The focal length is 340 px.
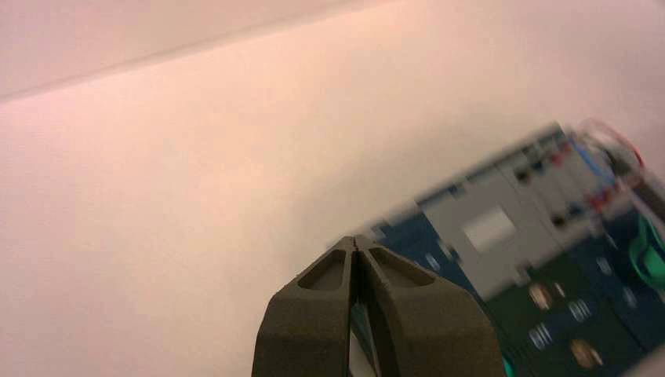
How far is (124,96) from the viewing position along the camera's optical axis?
493 mm

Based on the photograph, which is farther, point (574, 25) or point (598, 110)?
point (574, 25)

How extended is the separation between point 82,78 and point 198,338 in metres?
0.420

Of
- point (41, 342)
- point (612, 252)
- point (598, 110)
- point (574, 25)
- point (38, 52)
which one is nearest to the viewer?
point (612, 252)

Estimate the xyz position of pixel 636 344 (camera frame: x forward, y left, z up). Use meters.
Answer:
(0.295, -0.266, -0.134)

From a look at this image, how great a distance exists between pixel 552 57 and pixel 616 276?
37.7 cm

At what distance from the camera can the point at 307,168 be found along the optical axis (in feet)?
1.494

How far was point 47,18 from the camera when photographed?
1.406 ft

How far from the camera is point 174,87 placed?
50.1 centimetres

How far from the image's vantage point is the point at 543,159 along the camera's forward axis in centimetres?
36.7

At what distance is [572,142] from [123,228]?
21.22 inches

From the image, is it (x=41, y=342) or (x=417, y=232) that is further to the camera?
(x=41, y=342)

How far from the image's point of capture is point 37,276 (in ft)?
1.294

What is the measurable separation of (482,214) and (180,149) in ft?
1.268

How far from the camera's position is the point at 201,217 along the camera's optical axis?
426 millimetres

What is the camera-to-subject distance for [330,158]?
461 millimetres

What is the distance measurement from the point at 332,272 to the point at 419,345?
0.118 ft

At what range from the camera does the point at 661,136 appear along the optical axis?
483mm

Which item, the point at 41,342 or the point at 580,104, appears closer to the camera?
the point at 41,342

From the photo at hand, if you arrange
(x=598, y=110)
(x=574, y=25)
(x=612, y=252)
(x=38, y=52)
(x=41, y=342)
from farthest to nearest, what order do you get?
(x=574, y=25) → (x=598, y=110) → (x=38, y=52) → (x=41, y=342) → (x=612, y=252)

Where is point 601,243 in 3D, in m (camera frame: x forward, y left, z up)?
(0.331, -0.265, -0.051)

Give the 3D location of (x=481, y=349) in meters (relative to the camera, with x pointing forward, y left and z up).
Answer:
(0.069, -0.031, -0.032)

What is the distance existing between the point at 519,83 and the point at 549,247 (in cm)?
29.8
